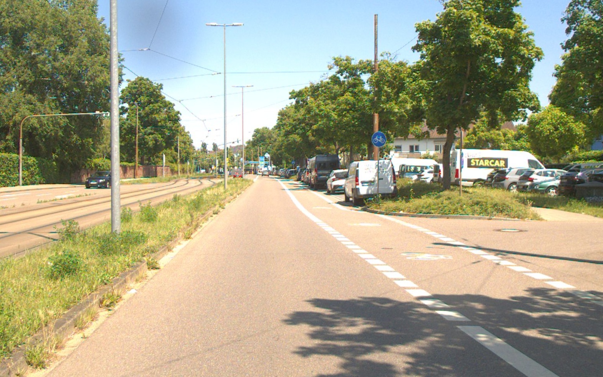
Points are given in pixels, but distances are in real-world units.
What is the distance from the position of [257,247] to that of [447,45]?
44.6ft

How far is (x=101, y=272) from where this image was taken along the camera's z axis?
327 inches

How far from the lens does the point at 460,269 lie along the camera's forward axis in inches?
428

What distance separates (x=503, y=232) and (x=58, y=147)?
53352 mm

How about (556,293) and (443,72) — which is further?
(443,72)

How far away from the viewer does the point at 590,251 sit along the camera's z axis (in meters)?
13.2

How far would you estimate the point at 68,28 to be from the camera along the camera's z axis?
2327 inches

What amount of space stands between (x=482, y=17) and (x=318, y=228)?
37.4 ft

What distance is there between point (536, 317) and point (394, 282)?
2346 mm

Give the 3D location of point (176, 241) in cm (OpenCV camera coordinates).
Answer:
(-245, 99, 1316)

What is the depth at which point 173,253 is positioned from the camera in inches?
482

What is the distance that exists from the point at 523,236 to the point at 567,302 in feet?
25.5

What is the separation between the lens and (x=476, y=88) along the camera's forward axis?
85.4ft

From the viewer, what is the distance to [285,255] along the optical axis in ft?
39.5

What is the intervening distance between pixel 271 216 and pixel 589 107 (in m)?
13.2

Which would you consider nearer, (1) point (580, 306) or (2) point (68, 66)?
(1) point (580, 306)

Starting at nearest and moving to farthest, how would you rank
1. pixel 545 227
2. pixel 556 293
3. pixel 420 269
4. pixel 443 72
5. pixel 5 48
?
pixel 556 293
pixel 420 269
pixel 545 227
pixel 443 72
pixel 5 48

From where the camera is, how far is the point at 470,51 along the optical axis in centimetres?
2433

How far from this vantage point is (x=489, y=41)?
23390 millimetres

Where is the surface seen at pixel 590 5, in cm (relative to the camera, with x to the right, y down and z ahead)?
(1056, -640, 2483)

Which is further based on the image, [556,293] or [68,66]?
[68,66]

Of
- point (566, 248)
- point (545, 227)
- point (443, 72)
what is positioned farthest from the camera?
point (443, 72)

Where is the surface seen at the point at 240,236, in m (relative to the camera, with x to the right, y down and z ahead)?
(-1.38, 1.04, 15.25)
